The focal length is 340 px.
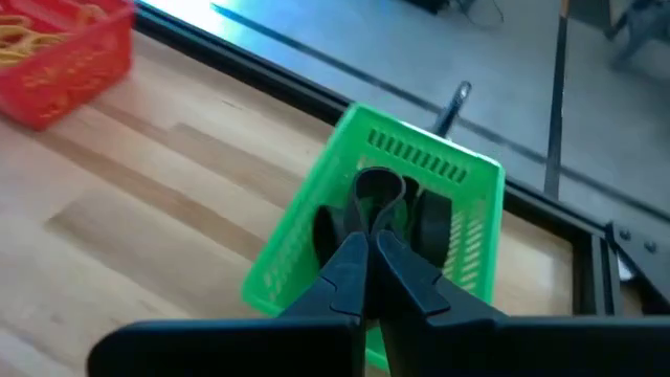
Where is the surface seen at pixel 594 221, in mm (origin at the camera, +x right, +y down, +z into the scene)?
(203, 26, 272)

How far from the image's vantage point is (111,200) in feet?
0.717

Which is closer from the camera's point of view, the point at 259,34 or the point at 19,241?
the point at 19,241

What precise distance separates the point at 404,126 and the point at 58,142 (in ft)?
0.790

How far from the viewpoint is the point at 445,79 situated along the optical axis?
2006mm

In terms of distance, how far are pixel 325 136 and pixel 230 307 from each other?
0.158 m

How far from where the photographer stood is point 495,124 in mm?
1857

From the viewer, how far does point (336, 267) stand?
0.078 m

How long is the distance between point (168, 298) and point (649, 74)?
3.645m

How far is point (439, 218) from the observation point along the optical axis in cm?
23.2

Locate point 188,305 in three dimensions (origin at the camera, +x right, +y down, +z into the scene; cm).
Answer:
(-8.7, 6.6, 19.2)

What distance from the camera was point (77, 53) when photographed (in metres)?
0.226

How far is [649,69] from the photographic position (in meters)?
2.714

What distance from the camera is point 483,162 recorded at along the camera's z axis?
0.230 metres

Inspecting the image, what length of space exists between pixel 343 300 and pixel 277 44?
6.525 ft

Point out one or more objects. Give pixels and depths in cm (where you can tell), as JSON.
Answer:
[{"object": "green basket", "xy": [304, 251], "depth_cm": 20.9}, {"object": "thick dark rubber band", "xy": [378, 197]}]

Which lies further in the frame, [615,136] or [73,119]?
[615,136]
